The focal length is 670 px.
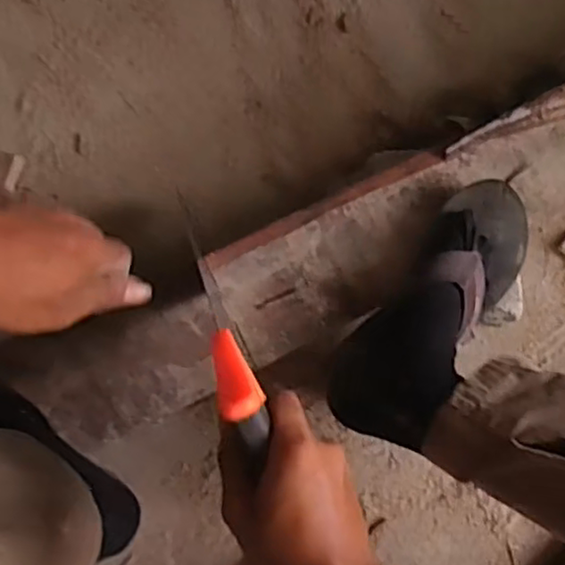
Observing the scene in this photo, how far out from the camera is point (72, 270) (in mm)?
397

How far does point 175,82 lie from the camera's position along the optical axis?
2.730 feet

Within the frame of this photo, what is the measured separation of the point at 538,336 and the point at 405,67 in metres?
0.361

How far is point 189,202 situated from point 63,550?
1.307 ft

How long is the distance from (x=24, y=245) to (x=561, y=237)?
59.5cm

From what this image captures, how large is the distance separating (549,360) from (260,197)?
1.253 feet

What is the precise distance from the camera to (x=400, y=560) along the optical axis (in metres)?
0.688

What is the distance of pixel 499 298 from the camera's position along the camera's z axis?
66.6 cm

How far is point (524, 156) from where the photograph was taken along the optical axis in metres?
0.665

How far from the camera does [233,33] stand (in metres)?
0.842

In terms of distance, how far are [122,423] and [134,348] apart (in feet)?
0.232

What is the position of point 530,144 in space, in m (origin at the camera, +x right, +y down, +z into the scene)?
(0.259, -0.143, 0.664)

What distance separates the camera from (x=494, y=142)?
0.659m

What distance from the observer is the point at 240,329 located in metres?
0.661

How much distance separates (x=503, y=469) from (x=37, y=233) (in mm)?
362

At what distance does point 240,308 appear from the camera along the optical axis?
0.659 m

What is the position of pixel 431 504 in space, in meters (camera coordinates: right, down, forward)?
(0.165, 0.246, 0.701)

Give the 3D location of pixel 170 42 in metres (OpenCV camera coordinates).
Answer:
(-0.120, -0.277, 0.844)
